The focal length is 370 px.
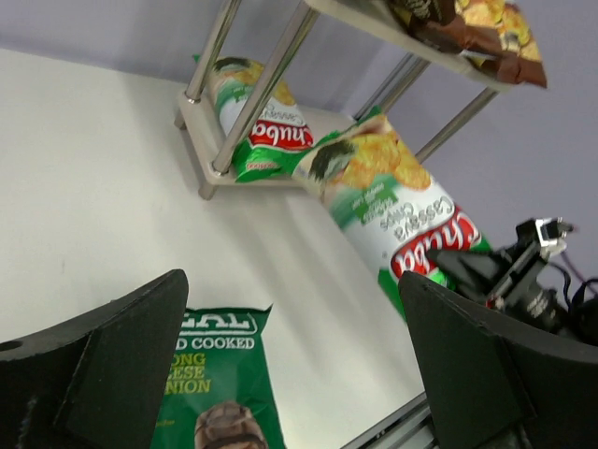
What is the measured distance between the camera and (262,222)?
63.1 centimetres

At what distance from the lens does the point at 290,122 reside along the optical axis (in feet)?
1.900

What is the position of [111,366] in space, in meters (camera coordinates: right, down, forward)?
(-0.046, 0.033, 0.087)

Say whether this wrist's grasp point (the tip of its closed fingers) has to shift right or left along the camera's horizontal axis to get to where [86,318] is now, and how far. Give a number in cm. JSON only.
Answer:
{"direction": "left", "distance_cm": 5.1}

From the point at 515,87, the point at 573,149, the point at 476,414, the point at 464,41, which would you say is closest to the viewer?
the point at 476,414

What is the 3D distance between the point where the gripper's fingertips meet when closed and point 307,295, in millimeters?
452

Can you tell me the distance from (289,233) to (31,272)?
37.8 centimetres

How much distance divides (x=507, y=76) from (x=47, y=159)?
2.232 ft

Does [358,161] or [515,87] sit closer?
[358,161]

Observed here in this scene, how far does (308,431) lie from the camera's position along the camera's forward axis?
1.519 feet

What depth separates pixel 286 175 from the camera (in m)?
0.607

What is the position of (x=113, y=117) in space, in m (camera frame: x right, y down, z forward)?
(-0.304, -0.179, 0.587)

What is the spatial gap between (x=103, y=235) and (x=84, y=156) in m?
0.135

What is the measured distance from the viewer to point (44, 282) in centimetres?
39.9

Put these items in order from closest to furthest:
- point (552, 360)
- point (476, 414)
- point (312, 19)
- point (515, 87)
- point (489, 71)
1. point (552, 360)
2. point (476, 414)
3. point (312, 19)
4. point (489, 71)
5. point (515, 87)

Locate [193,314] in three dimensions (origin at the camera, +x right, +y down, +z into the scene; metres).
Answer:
(-0.118, 0.096, 0.404)

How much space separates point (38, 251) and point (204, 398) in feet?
0.842

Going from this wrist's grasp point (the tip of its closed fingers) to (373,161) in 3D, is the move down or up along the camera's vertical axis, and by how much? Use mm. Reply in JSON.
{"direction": "up", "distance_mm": 98}

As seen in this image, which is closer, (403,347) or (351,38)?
(403,347)

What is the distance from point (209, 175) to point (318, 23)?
0.451 meters

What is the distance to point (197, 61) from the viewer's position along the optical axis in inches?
23.94

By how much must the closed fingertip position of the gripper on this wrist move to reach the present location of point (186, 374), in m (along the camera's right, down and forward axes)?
(-0.110, 0.125, 0.207)

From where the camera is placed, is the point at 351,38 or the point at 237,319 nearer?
the point at 237,319

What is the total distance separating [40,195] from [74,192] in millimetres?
38

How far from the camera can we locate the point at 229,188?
2.082 feet

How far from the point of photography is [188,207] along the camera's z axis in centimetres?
56.5

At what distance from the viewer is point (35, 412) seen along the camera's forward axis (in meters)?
0.063
